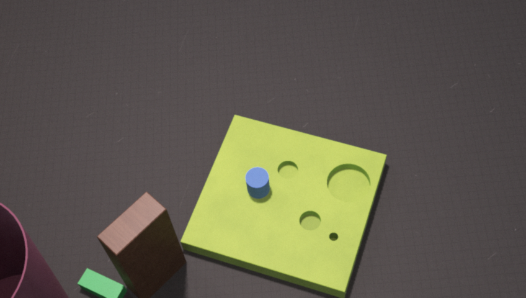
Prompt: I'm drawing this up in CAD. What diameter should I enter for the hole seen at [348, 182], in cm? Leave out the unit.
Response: 4.8

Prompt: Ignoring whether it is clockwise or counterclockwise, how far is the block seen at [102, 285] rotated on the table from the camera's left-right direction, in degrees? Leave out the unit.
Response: 26

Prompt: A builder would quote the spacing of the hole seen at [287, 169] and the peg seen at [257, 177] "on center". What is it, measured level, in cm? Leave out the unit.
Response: 4.0

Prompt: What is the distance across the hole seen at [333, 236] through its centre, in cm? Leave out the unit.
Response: 1.0

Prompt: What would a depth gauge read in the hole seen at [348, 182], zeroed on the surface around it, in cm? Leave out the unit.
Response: 1.1

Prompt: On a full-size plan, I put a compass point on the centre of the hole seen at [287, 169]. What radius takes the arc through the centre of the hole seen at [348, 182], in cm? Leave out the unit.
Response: 7.0

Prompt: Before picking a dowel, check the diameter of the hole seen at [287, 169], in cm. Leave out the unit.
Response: 2.3

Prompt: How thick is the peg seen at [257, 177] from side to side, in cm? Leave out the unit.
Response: 2.5

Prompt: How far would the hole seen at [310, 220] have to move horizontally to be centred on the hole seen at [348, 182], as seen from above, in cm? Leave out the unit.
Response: 6.3

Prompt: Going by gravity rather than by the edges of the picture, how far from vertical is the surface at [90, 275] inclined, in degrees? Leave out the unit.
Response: 90

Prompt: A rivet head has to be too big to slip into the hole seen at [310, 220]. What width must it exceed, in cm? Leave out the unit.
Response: 2.4

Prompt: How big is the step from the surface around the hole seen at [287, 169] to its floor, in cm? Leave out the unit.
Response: 0.9

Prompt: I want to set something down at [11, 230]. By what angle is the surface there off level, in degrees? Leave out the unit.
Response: 88

